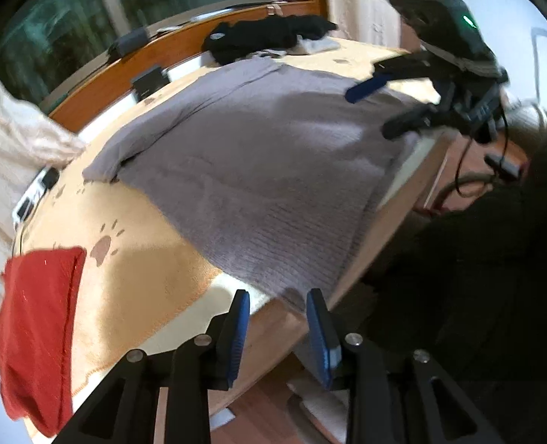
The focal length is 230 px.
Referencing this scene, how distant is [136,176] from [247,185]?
0.174 meters

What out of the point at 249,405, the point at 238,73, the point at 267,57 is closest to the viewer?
the point at 238,73

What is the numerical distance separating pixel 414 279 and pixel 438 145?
0.171 m

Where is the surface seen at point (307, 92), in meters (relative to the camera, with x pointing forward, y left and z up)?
(0.322, -0.052, 0.207)

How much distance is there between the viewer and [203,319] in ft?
0.513

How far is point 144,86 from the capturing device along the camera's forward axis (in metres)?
0.503

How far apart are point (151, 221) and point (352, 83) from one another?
1.200 ft

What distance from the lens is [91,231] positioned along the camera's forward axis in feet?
0.793

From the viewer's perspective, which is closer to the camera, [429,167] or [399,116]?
[399,116]

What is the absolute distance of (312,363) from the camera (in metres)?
0.267

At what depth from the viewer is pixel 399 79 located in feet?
0.667

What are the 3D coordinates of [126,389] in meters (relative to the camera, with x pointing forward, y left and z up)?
(0.046, 0.047, -0.051)

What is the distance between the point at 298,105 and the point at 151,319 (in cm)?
31.2

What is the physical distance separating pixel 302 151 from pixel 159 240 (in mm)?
169

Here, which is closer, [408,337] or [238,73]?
[408,337]

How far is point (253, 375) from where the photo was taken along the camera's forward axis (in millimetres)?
135

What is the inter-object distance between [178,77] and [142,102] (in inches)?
5.94

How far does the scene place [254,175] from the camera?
0.221 meters

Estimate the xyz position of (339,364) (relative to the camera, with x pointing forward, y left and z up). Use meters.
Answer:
(0.065, -0.022, -0.048)

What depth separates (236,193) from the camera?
21.0 centimetres

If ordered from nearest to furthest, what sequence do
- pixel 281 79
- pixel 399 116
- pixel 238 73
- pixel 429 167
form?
1. pixel 399 116
2. pixel 429 167
3. pixel 281 79
4. pixel 238 73

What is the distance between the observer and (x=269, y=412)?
2.017 ft

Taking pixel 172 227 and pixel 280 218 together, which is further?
pixel 172 227
